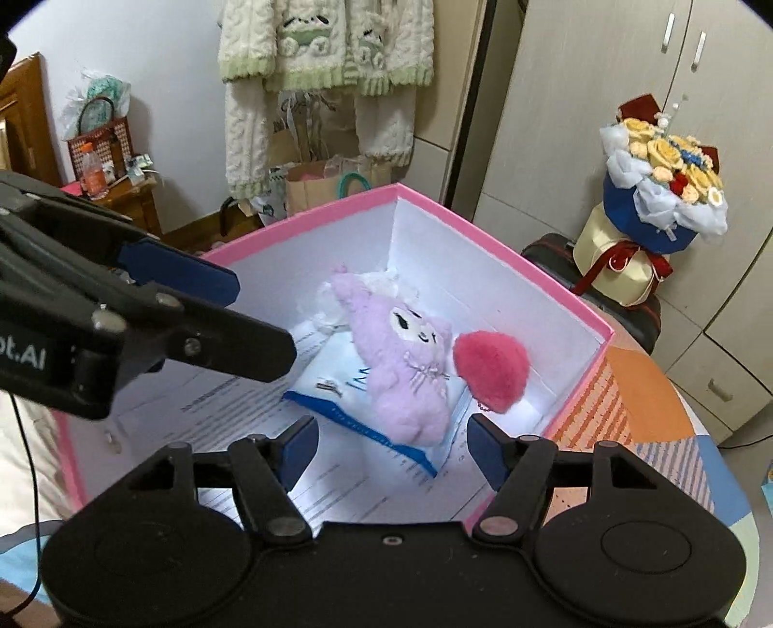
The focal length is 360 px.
Q1. If you covered the half of the photo that does show the flower bouquet, which half would stay visible, right or left?
A1. Left

Q2. If the camera pans steadily, which direction, left or right, keeps the flower bouquet in view the longest?
A2. Right

Q3. In 'the flower bouquet is ___ the camera than the red fluffy pompom', which phrase, farther from or closer to, would make the sentence wrong?
A3. Closer to

Q4. Were the photo printed and hung upside down on a wall, which of the red fluffy pompom or the flower bouquet would be seen nearer the ceiling?
A4. The red fluffy pompom

Q5. Pulled directly away from the camera, would the blue-and-white packet at (338, 382) lead the way ahead of the flower bouquet?
A5. No

Q6. From which side of the photo should a sideways-moving cover start so that the red fluffy pompom stays visible longer than the blue-and-white packet at (338, 382), right or left?
A6. Left

